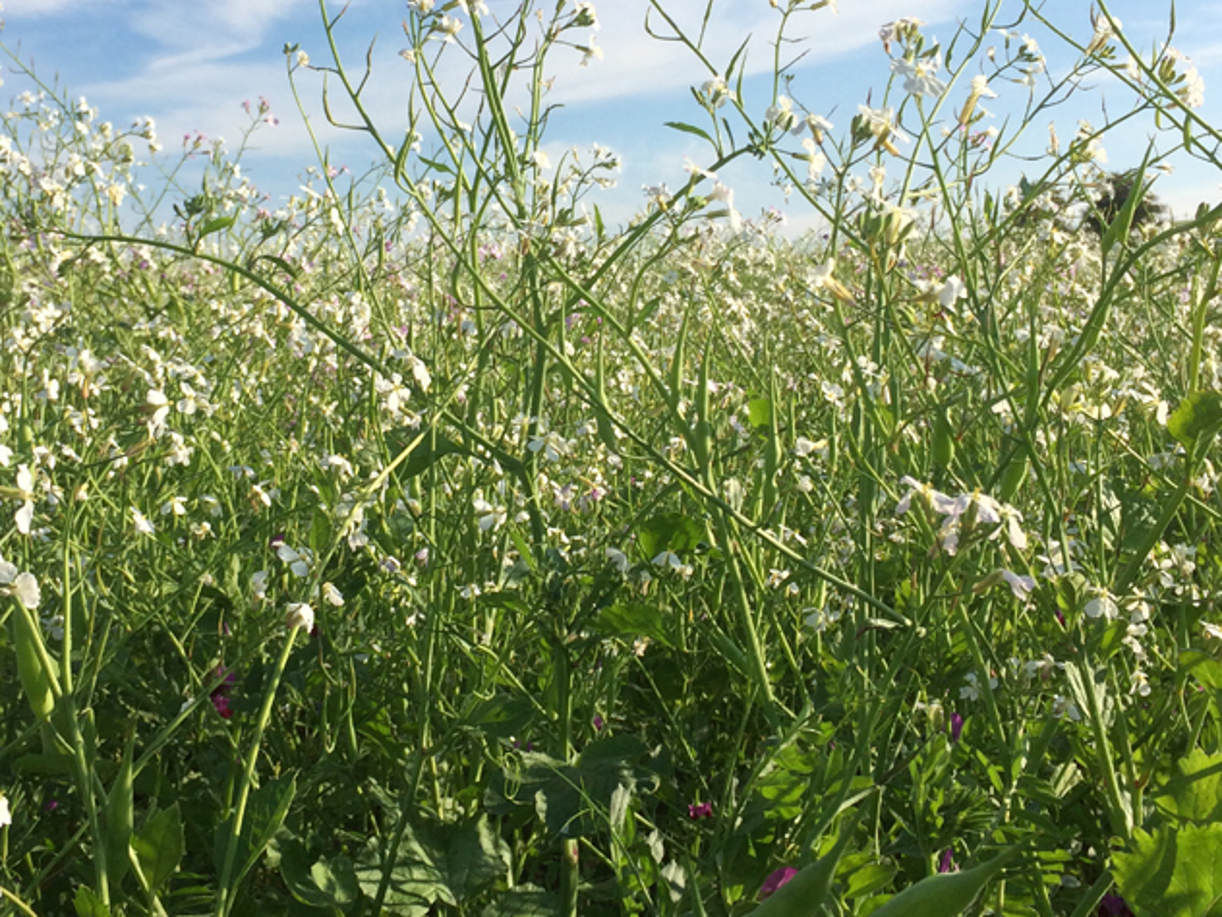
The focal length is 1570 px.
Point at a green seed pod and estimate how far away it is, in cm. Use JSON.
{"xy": [120, 819], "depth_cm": 46.8}
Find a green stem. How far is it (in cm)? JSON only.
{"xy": [240, 807], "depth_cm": 49.3}
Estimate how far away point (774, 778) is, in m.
0.607
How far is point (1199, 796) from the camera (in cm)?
56.1
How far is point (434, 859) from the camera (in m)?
0.631
